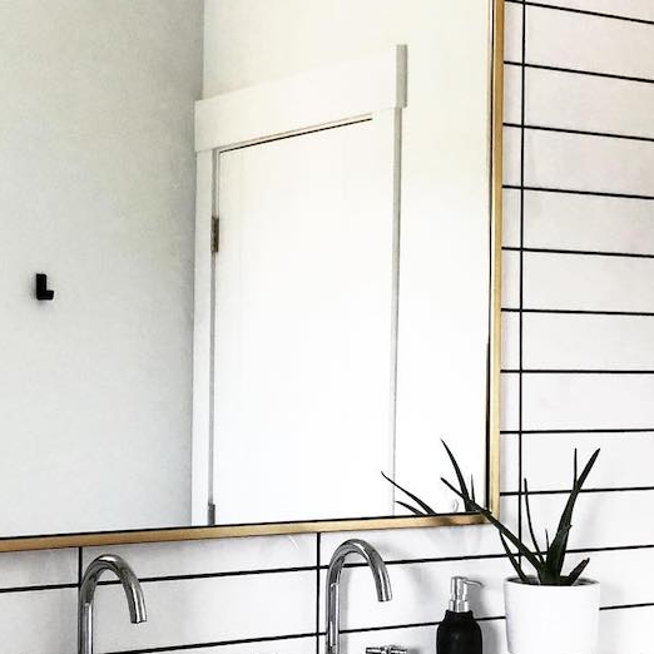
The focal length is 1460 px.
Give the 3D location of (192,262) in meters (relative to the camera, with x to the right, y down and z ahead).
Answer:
(-0.18, -0.09, 2.00)

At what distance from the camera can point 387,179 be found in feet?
7.12

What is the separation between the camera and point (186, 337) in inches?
78.2

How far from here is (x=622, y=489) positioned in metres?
2.40

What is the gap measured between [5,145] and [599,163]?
39.4 inches

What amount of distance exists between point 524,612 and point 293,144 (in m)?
0.75

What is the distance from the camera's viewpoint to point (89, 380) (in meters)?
1.91

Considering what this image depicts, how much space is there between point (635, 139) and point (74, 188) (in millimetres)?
994

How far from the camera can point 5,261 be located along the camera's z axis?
73.0 inches

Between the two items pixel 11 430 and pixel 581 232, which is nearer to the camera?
pixel 11 430

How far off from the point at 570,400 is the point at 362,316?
1.38ft

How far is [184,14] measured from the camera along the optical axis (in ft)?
6.55

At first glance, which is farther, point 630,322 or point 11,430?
point 630,322

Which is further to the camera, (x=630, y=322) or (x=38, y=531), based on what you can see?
(x=630, y=322)

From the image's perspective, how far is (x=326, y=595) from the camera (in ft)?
6.84

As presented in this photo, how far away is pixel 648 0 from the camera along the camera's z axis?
2452 mm

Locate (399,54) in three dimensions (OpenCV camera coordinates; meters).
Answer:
(0.11, -0.40, 2.18)

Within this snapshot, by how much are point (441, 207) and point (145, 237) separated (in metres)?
0.49

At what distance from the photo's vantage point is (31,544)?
6.07 feet

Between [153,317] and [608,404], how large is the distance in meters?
0.82

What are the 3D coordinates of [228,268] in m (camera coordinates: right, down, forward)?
(-0.14, -0.08, 2.03)
